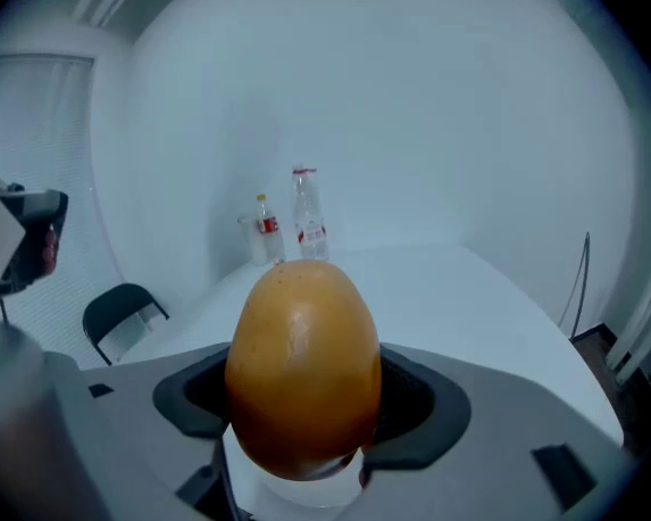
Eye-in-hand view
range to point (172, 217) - 66 centimetres
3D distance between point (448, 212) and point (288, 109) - 63 centimetres
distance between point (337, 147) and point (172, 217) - 84 centimetres
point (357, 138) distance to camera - 47 centimetres
